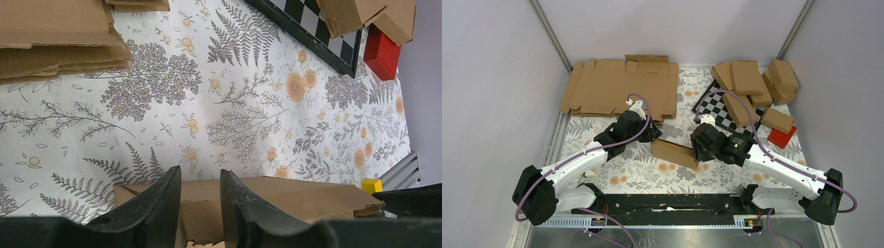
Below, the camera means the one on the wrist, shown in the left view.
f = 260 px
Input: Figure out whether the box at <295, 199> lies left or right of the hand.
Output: right
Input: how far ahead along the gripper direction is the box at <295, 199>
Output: 1.7 cm
